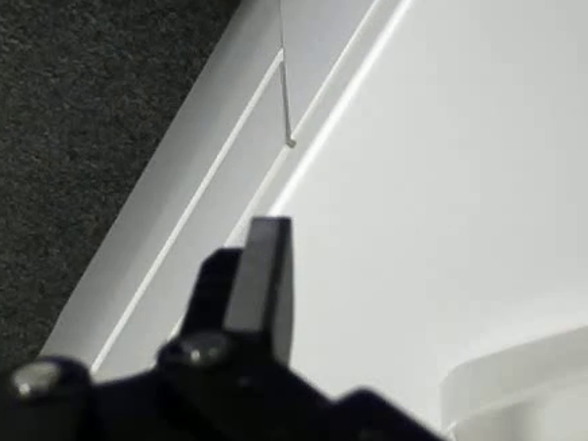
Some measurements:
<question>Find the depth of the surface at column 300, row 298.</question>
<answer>About 1.5 feet.</answer>
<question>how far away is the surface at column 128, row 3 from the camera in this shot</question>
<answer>About 4.1 feet.</answer>
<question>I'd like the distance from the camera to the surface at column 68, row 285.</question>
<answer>Roughly 4.6 feet from the viewpoint.</answer>
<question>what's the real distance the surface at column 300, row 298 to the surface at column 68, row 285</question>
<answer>Around 3.3 feet, point to point.</answer>
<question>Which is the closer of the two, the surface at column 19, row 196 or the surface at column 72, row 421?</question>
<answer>The surface at column 72, row 421 is closest.</answer>
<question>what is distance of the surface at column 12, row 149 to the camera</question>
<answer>The depth is 4.3 feet.</answer>
